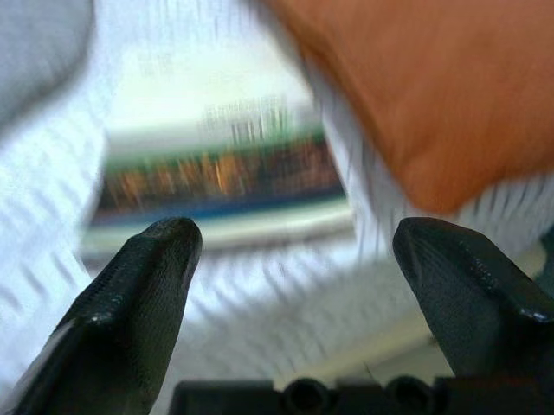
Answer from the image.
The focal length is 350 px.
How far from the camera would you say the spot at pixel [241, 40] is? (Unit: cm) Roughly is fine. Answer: Its depth is about 39 centimetres.
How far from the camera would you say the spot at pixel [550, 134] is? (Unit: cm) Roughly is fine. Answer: Its depth is about 18 centimetres.
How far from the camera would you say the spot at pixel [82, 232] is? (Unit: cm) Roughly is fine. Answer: Its depth is about 25 centimetres.
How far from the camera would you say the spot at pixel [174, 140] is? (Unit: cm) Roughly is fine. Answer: Its depth is about 30 centimetres.
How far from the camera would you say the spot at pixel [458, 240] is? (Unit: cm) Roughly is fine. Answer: Its depth is about 8 centimetres.
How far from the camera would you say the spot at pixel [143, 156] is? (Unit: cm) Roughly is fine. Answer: Its depth is about 29 centimetres.
